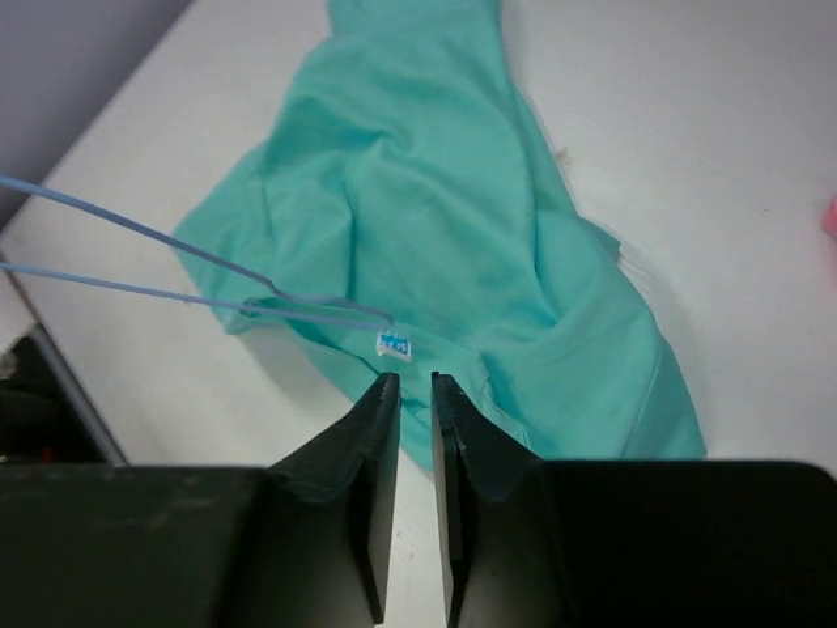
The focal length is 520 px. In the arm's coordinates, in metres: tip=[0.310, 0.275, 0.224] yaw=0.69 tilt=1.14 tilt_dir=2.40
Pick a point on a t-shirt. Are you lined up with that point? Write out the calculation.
T-shirt: at (432, 196)
Going straight down, the gripper lands at: (514, 424)
Gap right in the image ≈ -0.052 m
Gap up in the image ≈ 0.170 m
Image right, in the arm's axes = (cos(yaw), sin(yaw)) = (cos(0.69), sin(0.69)) = (0.771, 0.637)
Image up, in the arm's axes = (-sin(yaw), cos(yaw)) = (-0.637, 0.771)
Move = gap right * image right + gap up * image up = -0.052 * (0.771, 0.637) + 0.170 * (-0.637, 0.771) = (-0.148, 0.098) m
New position = tip + move = (0.310, 0.275) + (-0.148, 0.098) = (0.162, 0.373) m
Distance to move = sqrt((-0.148)^2 + 0.098^2) = 0.178 m
Lined up (within 0.02 m)? 0.178 >= 0.02, so no
